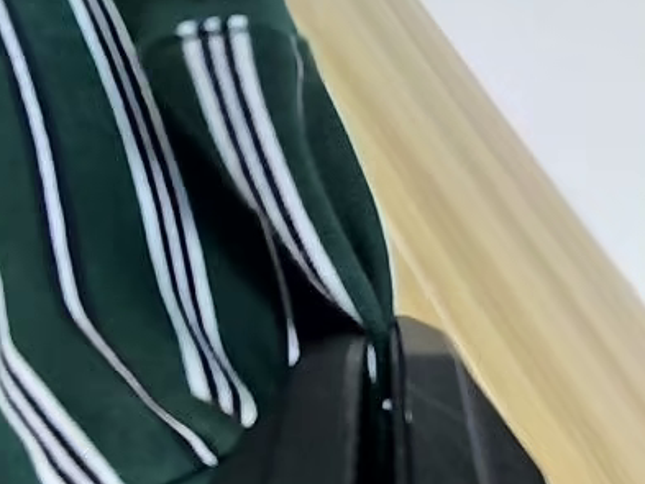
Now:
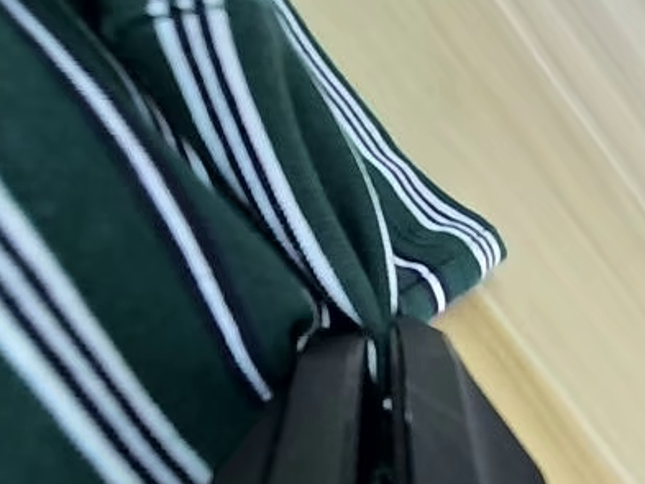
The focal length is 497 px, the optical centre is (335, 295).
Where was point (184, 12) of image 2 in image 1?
moved
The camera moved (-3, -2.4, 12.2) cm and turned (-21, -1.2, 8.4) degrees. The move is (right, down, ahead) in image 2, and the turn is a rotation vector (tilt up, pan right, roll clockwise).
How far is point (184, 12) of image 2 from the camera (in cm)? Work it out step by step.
Same point in image 1: it moved, so can't triangulate
Estimated depth ≈ 9.7 cm
